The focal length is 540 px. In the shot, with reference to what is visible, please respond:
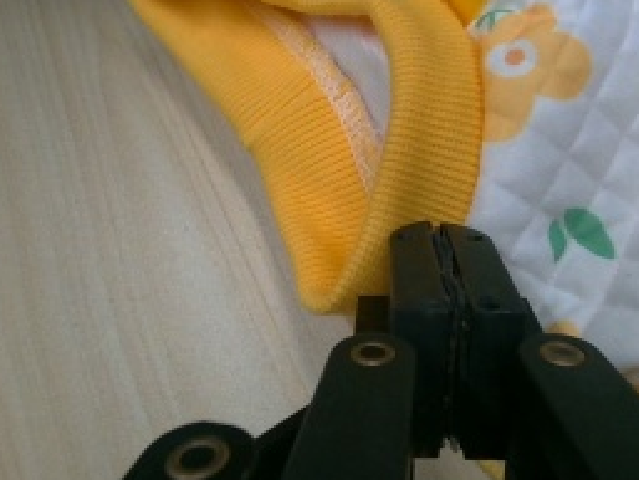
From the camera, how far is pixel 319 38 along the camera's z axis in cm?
11.2

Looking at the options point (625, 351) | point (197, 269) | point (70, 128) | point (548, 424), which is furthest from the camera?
point (70, 128)

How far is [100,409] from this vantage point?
5.26 inches

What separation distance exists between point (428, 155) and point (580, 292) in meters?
0.04

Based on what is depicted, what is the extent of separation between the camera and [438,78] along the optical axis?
0.302 feet

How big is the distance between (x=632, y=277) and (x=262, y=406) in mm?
82

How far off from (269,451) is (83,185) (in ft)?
0.39

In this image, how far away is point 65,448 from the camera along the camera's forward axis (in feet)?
0.43

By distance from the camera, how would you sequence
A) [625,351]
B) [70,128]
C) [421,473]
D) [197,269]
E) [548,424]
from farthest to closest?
[70,128] → [197,269] → [421,473] → [625,351] → [548,424]

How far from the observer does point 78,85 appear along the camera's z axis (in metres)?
0.17

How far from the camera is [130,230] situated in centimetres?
14.9

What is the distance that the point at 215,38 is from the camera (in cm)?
12.5

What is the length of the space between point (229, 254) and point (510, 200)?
73mm

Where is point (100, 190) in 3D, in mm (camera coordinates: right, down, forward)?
(-59, -14, 155)

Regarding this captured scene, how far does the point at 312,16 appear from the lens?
0.363ft

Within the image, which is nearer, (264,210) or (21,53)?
(264,210)

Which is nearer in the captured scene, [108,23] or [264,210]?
[264,210]

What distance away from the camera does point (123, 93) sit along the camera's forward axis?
0.543 feet

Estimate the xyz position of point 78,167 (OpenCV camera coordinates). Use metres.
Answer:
(-0.066, -0.020, 0.160)

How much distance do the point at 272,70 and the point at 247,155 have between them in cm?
3.8

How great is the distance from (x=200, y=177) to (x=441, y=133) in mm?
77

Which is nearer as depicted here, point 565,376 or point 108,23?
point 565,376

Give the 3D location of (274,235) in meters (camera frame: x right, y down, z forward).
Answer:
(-0.011, -0.001, 0.138)
